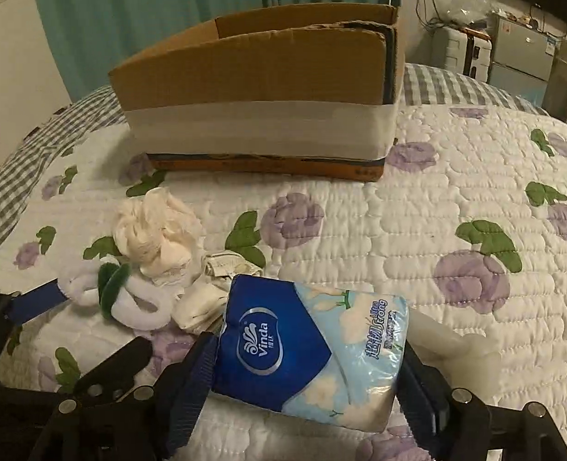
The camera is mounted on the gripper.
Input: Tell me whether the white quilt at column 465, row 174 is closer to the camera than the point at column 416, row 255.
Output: no
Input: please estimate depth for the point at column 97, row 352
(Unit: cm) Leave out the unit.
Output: 14.5
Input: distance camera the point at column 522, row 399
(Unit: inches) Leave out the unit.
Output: 3.3
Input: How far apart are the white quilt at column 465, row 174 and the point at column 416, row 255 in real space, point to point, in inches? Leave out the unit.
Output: 3.5
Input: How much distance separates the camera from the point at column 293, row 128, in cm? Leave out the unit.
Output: 17.3
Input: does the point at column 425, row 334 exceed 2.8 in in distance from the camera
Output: yes
